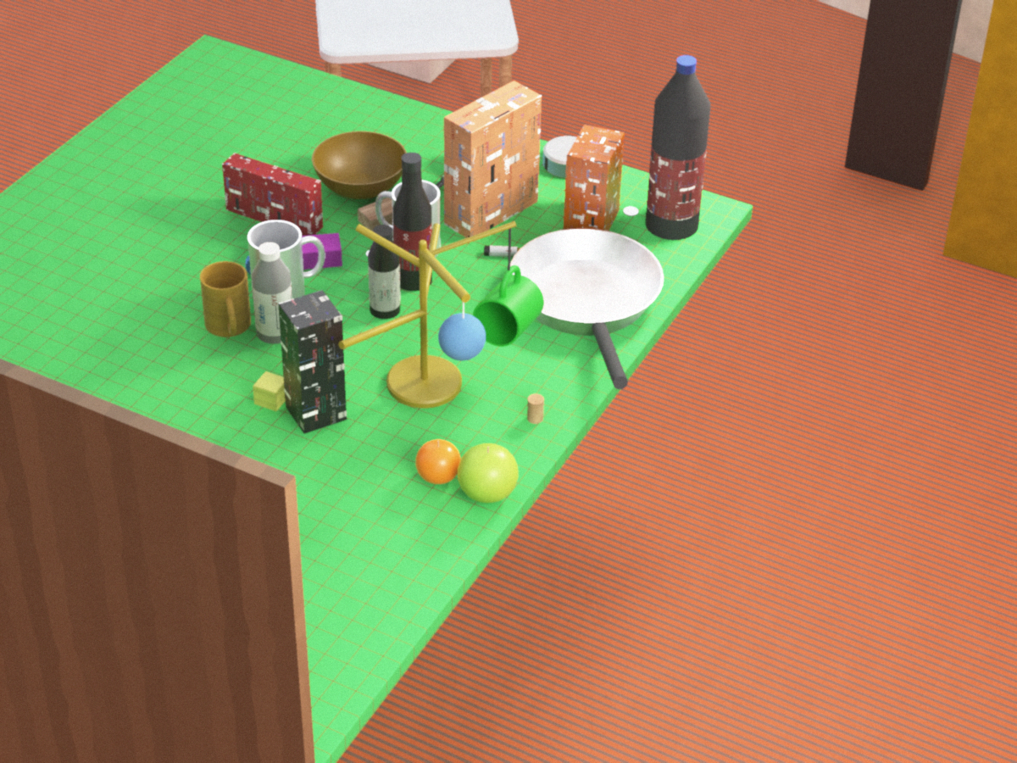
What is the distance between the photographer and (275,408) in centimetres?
288.9

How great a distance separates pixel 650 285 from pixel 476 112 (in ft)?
1.27

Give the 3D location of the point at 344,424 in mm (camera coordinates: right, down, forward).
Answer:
(-237, 62, 2876)

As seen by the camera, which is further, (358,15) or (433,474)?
(358,15)

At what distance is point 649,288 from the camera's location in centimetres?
310.4

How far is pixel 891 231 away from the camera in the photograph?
465.6cm

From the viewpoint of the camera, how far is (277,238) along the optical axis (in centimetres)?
308.0

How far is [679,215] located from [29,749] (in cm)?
130.9

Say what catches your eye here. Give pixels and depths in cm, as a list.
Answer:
- box [272, 193]: 319.6 cm

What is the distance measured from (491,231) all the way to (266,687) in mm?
798

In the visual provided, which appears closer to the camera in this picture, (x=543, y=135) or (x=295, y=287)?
(x=295, y=287)

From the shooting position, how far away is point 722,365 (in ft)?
14.02

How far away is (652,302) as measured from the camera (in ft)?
9.97

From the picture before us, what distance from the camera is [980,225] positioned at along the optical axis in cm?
448.8

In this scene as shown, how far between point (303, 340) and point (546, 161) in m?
0.77

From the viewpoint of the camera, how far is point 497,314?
2.92 meters

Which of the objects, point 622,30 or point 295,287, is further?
point 622,30

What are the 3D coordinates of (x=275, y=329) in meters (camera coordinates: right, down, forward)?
(-0.350, -0.079, 2.993)
